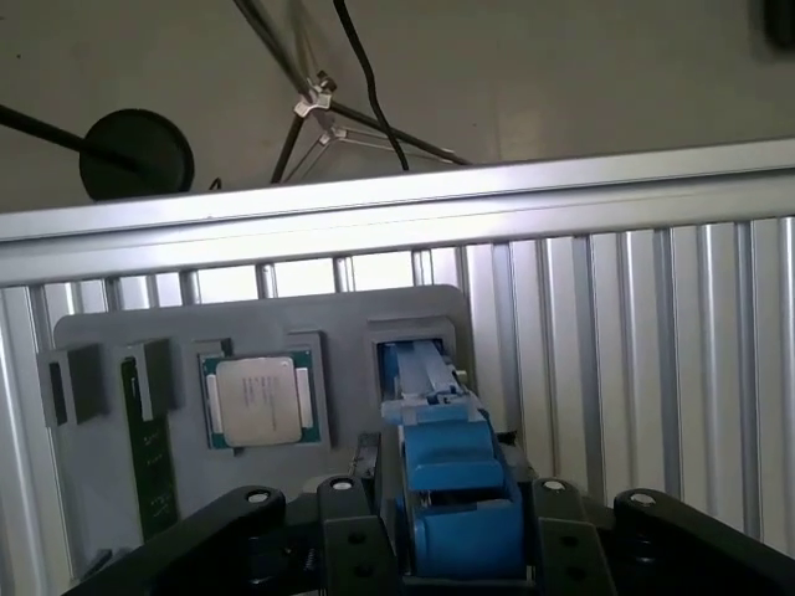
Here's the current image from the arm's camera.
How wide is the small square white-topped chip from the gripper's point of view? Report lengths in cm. approx. 3.7 cm
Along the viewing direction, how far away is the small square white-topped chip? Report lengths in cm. approx. 22.9 cm
